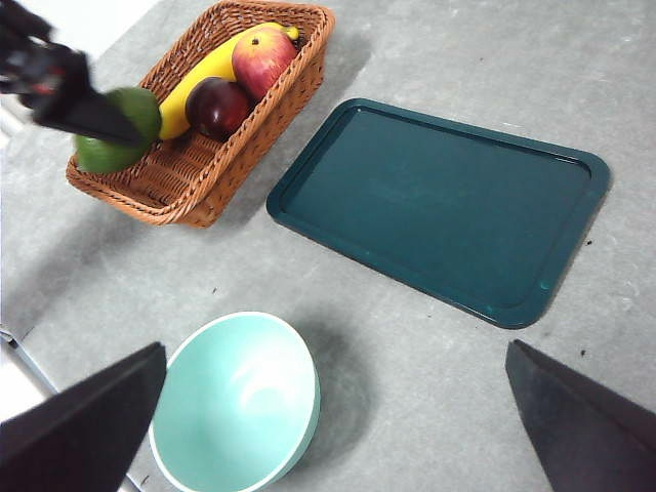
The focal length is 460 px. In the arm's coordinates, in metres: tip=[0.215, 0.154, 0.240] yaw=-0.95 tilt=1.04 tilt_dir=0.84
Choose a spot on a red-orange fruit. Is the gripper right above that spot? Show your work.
Red-orange fruit: at (262, 60)
Spot straight below the gripper: (454, 486)
Gap right in the image ≈ -0.127 m
Gap up in the image ≈ 0.382 m
Image right, in the arm's axes = (cos(yaw), sin(yaw)) = (cos(-0.95), sin(-0.95)) = (0.582, -0.813)
Image up, in the arm's axes = (-sin(yaw), cos(yaw)) = (0.813, 0.582)
Move = gap right × image right + gap up × image up = -0.127 × (0.582, -0.813) + 0.382 × (0.813, 0.582) = (0.237, 0.326) m
Goal = tip + move = (0.215, 0.154) + (0.237, 0.326) = (0.452, 0.480) m
Length of the move = √(0.237² + 0.326²) = 0.403 m
Lined up (within 0.02 m)? 0.403 ≥ 0.02, so no
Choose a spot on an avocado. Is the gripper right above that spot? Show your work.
Avocado: at (141, 111)
Spot straight below the gripper: (454, 486)
Gap right in the image ≈ -0.227 m
Gap up in the image ≈ 0.302 m
Image right, in the arm's axes = (cos(yaw), sin(yaw)) = (cos(-0.95), sin(-0.95)) = (0.582, -0.813)
Image up, in the arm's axes = (-sin(yaw), cos(yaw)) = (0.813, 0.582)
Move = gap right × image right + gap up × image up = -0.227 × (0.582, -0.813) + 0.302 × (0.813, 0.582) = (0.113, 0.360) m
Goal = tip + move = (0.215, 0.154) + (0.113, 0.360) = (0.328, 0.514) m
Length of the move = √(0.113² + 0.360²) = 0.377 m
Lined up (within 0.02 m)? 0.377 ≥ 0.02, so no
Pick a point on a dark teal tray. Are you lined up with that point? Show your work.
Dark teal tray: at (442, 209)
Spot straight below the gripper: (454, 486)
Gap right in the image ≈ 0.021 m (measured parallel to the ground, though from here the point appears left of the landing spot)
Gap up in the image ≈ 0.206 m
Image right, in the arm's axes = (cos(yaw), sin(yaw)) = (cos(-0.95), sin(-0.95)) = (0.582, -0.813)
Image up, in the arm's axes = (-sin(yaw), cos(yaw)) = (0.813, 0.582)
Move = gap right × image right + gap up × image up = 0.021 × (0.582, -0.813) + 0.206 × (0.813, 0.582) = (0.180, 0.103) m
Goal = tip + move = (0.215, 0.154) + (0.180, 0.103) = (0.395, 0.257) m
Length of the move = √(0.180² + 0.103²) = 0.207 m
Lined up (within 0.02 m)? 0.207 ≥ 0.02, so no
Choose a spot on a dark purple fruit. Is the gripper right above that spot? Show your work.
Dark purple fruit: at (215, 105)
Spot straight below the gripper: (454, 486)
Gap right in the image ≈ -0.179 m
Gap up in the image ≈ 0.339 m
Image right, in the arm's axes = (cos(yaw), sin(yaw)) = (cos(-0.95), sin(-0.95)) = (0.582, -0.813)
Image up, in the arm's axes = (-sin(yaw), cos(yaw)) = (0.813, 0.582)
Move = gap right × image right + gap up × image up = -0.179 × (0.582, -0.813) + 0.339 × (0.813, 0.582) = (0.171, 0.343) m
Goal = tip + move = (0.215, 0.154) + (0.171, 0.343) = (0.386, 0.497) m
Length of the move = √(0.171² + 0.343²) = 0.383 m
Lined up (within 0.02 m)? 0.383 ≥ 0.02, so no
